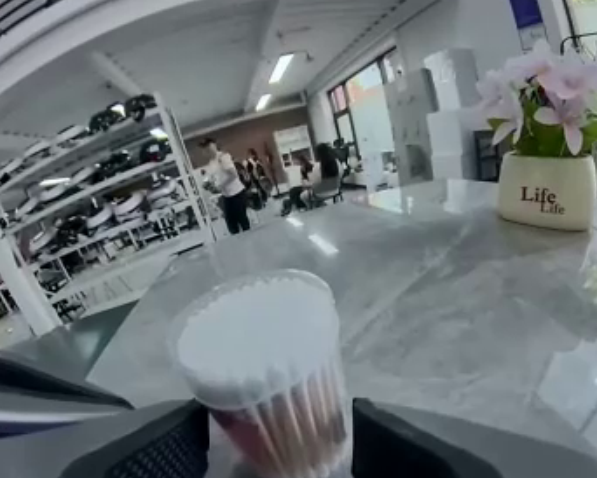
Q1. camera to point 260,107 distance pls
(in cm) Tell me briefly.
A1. Point 260,107 appears at a camera distance of 514.1 centimetres.

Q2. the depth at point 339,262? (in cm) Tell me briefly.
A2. From the lens, point 339,262 is about 27.8 centimetres away.

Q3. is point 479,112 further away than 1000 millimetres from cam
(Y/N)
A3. Y

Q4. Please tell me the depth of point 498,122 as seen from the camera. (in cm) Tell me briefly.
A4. The distance from the camera to point 498,122 is 24.1 centimetres.

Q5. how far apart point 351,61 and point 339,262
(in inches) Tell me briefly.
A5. Between point 351,61 and point 339,262, the distance is 215.1 inches.

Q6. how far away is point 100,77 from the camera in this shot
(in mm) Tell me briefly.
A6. Point 100,77 lies at roughly 2527 millimetres from the camera.

